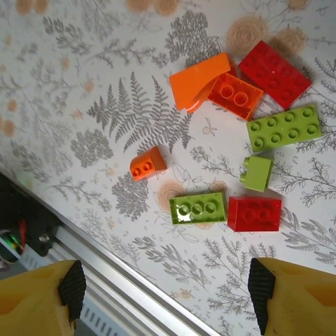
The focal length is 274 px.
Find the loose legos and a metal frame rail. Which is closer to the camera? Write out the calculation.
Loose legos: pixel (196, 207), depth ≈ 30.9 cm
Metal frame rail: pixel (114, 280), depth ≈ 37.8 cm
Compare the depths: 30.9 < 37.8
Closer to the camera: loose legos
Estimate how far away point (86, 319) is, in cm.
40.6
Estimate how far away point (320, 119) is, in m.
0.256
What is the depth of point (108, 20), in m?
0.356
